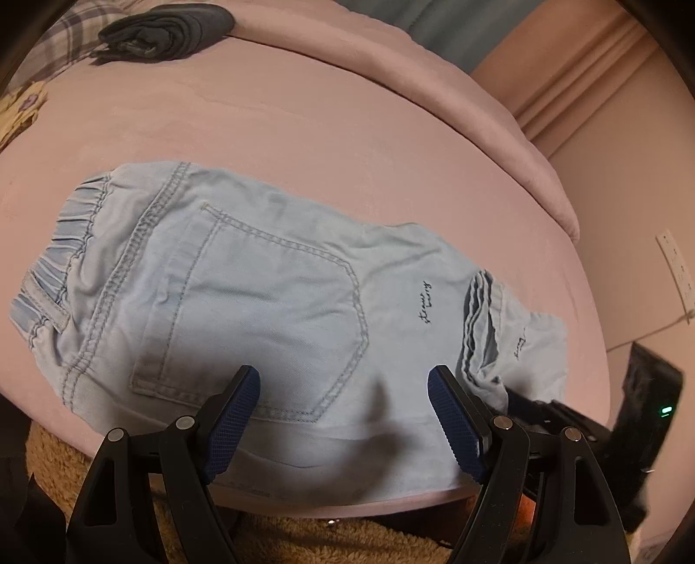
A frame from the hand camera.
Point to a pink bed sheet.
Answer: [347, 129]
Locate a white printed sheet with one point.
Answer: I can't see the white printed sheet here.
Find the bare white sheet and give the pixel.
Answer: I don't see the bare white sheet anywhere in the frame.
